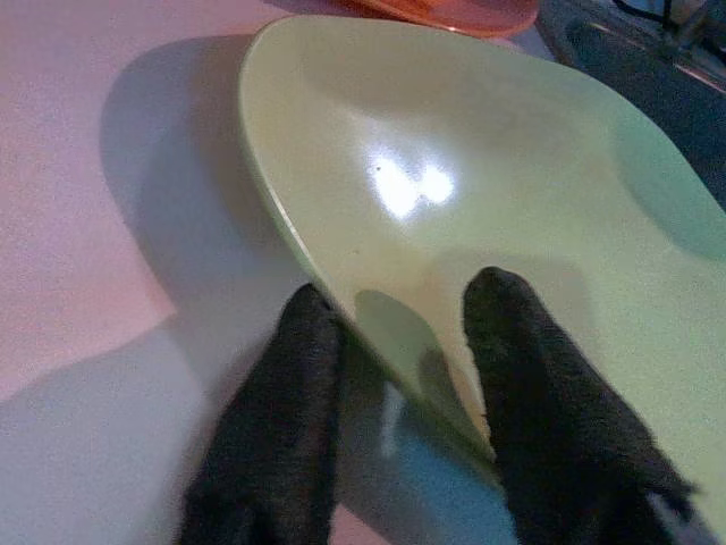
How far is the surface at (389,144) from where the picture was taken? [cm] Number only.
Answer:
14.8
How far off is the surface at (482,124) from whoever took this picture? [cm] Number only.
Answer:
17.2
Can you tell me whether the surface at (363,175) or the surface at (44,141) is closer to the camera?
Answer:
surface at (44,141)
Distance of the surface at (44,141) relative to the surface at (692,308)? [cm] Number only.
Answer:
22.1
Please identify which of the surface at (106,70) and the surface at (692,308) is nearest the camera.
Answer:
surface at (106,70)
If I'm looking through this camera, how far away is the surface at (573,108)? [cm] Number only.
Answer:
20.0
